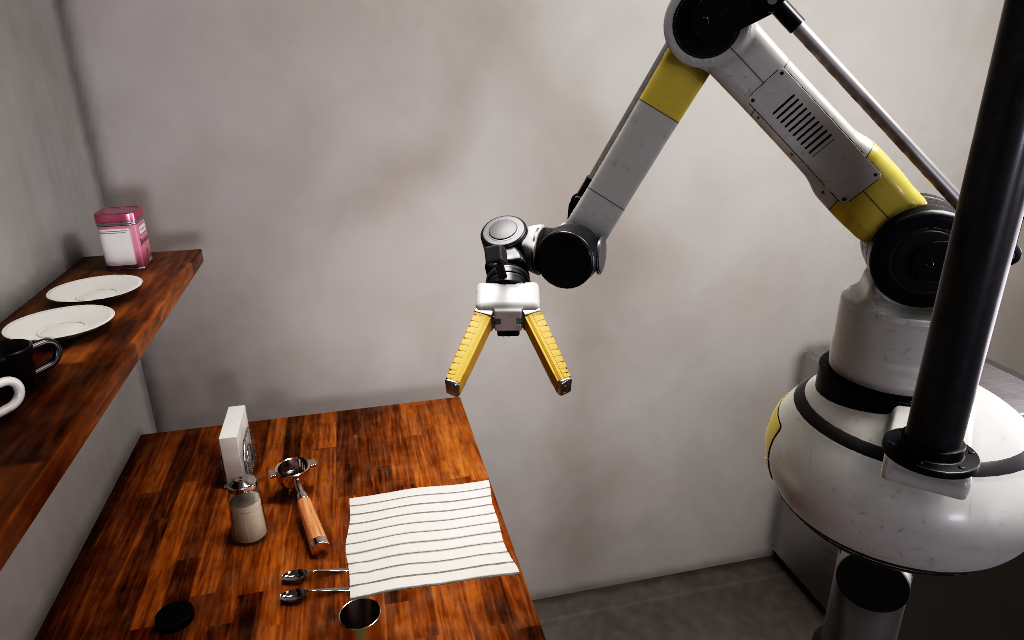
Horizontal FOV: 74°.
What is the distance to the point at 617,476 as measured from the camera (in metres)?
2.280

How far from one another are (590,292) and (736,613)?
1248mm

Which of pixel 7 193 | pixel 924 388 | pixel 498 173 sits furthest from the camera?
pixel 498 173

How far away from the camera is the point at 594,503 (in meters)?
2.298

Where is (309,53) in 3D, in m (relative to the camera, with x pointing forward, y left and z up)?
(1.615, 0.481, 0.634)

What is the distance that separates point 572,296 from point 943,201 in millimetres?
1234

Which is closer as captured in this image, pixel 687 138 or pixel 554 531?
pixel 687 138

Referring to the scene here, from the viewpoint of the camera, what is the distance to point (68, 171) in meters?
1.440

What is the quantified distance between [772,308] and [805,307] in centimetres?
12.2

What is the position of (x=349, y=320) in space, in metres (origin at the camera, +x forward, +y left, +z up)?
(1.871, 0.448, -0.001)

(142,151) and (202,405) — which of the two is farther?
(202,405)

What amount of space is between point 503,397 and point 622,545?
768mm

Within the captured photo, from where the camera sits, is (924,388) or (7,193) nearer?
(924,388)

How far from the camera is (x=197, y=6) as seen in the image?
1529 millimetres

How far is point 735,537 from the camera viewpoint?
2.508 meters

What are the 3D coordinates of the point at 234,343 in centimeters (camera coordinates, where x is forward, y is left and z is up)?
(182.0, 74.3, -6.3)

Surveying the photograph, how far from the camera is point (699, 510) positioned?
242.0cm

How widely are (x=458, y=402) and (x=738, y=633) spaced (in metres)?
1.263

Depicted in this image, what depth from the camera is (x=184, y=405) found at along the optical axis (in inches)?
72.77

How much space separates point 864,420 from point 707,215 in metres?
1.262

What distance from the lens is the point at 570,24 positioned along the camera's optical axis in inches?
68.07

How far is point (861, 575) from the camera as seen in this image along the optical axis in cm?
93.1

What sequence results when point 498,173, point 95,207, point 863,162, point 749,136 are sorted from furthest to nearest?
point 749,136, point 498,173, point 95,207, point 863,162
